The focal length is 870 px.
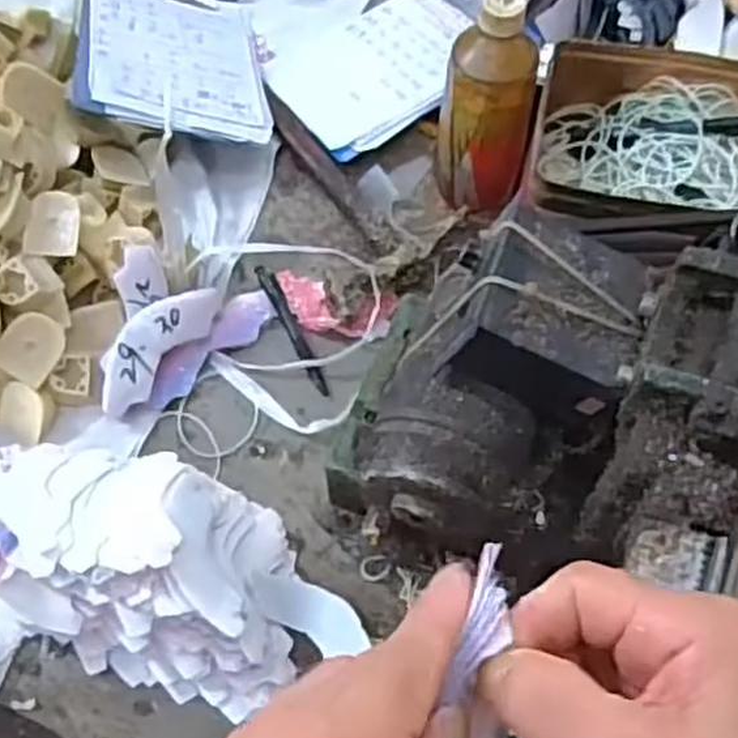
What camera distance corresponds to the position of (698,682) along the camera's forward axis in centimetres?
21.9

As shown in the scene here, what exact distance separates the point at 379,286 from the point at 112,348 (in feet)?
0.686

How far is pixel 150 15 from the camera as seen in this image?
0.785 metres

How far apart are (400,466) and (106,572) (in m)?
0.190

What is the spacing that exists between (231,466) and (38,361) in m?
0.163

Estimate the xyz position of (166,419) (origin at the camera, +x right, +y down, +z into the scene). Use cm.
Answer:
(-15.6, 4.0, 66.2)

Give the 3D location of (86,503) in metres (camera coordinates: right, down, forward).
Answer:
(-0.186, 0.089, 0.564)

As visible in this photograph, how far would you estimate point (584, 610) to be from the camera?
24.8cm

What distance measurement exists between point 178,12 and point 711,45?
45.8cm

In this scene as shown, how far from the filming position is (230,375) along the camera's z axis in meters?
0.680

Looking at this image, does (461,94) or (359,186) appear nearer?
(461,94)

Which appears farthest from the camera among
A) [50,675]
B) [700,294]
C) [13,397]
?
[13,397]

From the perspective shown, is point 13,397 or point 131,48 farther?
point 131,48

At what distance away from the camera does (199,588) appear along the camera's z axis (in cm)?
52.7

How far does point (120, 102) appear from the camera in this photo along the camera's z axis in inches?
27.73

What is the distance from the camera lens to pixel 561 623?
0.251 meters

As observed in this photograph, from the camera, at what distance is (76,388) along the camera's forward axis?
0.654 m

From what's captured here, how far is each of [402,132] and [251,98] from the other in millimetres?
136

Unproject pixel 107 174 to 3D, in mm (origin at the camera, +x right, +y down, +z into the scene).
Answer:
(-215, -158, 715)

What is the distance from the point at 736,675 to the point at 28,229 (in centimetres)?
58.4

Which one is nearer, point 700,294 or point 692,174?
point 700,294

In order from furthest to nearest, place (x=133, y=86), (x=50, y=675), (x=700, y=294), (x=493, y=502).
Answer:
(x=133, y=86) > (x=50, y=675) > (x=493, y=502) > (x=700, y=294)

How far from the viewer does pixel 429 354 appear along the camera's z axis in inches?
20.02
